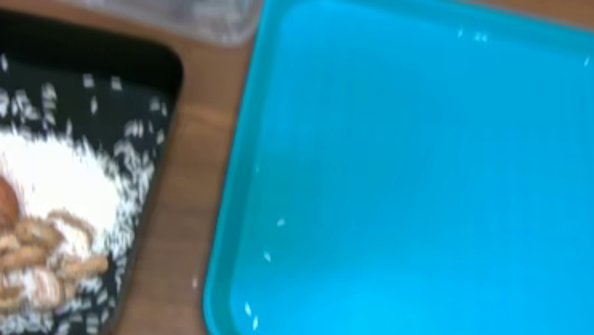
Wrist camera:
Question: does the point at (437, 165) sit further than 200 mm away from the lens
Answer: Yes

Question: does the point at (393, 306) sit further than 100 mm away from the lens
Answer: Yes

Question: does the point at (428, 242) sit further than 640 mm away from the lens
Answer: No

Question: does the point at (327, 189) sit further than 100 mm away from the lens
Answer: Yes

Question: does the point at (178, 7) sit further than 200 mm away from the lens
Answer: Yes

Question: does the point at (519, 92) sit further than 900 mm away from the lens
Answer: No

